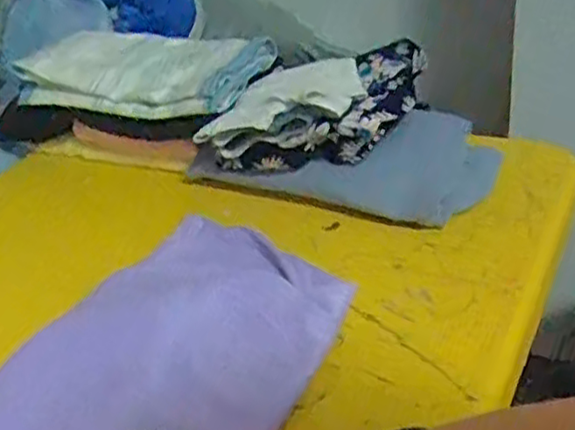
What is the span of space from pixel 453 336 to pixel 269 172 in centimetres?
22.6

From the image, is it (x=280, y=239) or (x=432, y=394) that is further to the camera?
(x=280, y=239)

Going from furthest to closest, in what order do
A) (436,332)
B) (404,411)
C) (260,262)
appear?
(260,262) > (436,332) > (404,411)

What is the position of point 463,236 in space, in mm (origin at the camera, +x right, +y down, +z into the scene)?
(141, 17, 551)

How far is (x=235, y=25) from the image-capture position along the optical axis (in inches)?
43.95

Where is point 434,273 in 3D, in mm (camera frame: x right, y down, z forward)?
(111, 45, 522)

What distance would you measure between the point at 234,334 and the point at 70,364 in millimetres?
109

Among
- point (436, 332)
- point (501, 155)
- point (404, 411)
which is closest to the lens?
point (404, 411)

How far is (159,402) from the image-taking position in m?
0.432

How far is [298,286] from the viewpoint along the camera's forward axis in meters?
0.520

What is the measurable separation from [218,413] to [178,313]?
3.83 inches

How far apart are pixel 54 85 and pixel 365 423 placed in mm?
432

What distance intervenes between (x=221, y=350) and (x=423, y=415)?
13.8 cm

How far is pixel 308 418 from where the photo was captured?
43.5cm

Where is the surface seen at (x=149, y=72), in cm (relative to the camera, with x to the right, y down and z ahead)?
(-12.7, -13.2, 63.8)

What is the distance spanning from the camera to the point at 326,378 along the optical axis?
1.488 ft

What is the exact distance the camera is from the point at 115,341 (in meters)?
0.474

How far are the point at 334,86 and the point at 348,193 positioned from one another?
0.094 metres

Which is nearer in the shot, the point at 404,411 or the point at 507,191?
the point at 404,411

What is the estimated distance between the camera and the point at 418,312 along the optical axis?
495 millimetres

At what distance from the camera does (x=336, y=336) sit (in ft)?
1.574

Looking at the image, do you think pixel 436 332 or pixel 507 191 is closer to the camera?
pixel 436 332

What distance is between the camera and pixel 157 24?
106.0 cm
